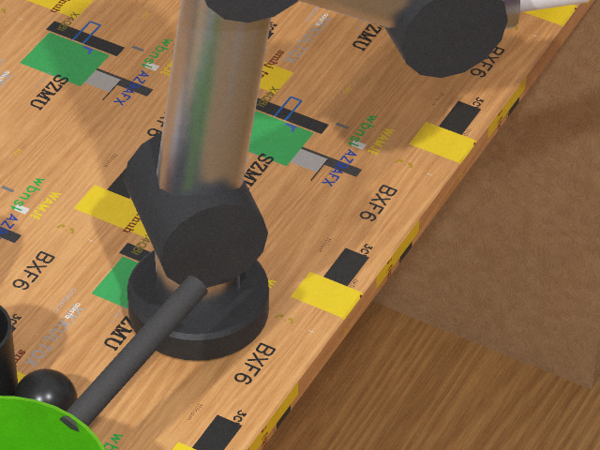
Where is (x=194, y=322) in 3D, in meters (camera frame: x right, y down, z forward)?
(-0.095, 0.088, 2.241)

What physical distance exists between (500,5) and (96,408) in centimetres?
49.0

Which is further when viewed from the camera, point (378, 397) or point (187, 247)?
point (378, 397)

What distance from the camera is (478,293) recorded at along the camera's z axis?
3269 mm

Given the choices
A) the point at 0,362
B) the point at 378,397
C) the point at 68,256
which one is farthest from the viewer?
the point at 378,397

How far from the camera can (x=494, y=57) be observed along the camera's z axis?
2556 millimetres

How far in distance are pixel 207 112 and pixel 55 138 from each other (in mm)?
416

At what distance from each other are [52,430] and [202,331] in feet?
0.683

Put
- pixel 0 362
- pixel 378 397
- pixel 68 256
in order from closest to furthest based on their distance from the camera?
pixel 0 362 < pixel 68 256 < pixel 378 397

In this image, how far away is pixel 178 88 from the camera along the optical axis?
2.087 meters

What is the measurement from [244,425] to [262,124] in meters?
0.396

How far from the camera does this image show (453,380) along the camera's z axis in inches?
129.42

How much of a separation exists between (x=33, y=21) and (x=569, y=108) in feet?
2.346

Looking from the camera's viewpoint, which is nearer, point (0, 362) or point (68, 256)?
point (0, 362)

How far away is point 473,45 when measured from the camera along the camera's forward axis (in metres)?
2.165

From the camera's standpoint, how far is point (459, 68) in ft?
7.148

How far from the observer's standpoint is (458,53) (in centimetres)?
216.6

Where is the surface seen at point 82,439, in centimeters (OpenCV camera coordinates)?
(-18.1, 17.8, 206.1)

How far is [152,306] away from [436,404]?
1.061 metres

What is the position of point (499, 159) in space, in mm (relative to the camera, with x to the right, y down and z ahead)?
(248, -81, 3089)

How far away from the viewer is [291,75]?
253.5 cm

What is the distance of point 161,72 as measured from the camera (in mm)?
2537

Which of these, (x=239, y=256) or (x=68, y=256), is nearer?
(x=239, y=256)
